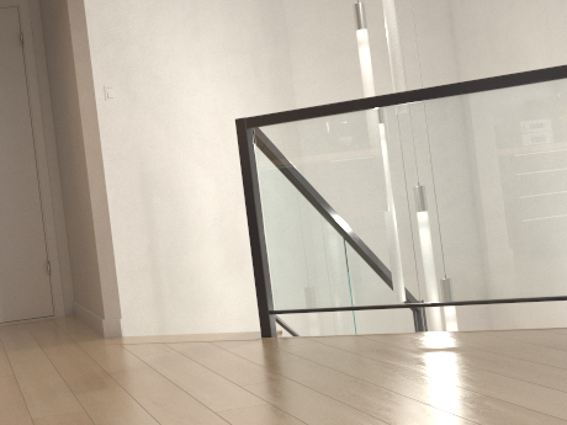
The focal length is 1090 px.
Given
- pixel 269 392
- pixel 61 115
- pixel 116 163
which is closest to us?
pixel 269 392

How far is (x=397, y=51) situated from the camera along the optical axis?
573cm

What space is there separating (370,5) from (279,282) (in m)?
3.36

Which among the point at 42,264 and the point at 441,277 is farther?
the point at 42,264

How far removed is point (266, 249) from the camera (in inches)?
199

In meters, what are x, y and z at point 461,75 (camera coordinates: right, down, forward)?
(1.25, -0.97, 7.87)

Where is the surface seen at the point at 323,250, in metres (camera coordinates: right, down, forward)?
(0.17, 0.17, 4.84)

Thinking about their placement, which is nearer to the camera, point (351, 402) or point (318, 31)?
point (351, 402)

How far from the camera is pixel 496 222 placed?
14.7 feet

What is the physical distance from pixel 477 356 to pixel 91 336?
2506 millimetres

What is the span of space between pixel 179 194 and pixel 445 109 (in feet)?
6.84

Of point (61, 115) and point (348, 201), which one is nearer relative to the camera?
point (348, 201)

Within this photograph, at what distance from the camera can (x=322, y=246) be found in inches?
191

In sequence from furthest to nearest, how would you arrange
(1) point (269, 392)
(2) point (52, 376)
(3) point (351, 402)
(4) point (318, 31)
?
1. (4) point (318, 31)
2. (2) point (52, 376)
3. (1) point (269, 392)
4. (3) point (351, 402)

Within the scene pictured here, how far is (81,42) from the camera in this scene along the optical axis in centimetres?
559

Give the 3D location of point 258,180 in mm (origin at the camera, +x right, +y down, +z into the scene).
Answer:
(-117, -147, 4996)

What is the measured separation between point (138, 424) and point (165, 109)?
308cm

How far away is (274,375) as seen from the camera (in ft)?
13.0

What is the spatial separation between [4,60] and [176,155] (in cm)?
160

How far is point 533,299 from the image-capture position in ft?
14.5

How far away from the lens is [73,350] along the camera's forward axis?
207 inches

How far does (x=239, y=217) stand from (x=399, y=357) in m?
2.83

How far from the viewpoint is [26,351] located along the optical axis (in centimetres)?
542
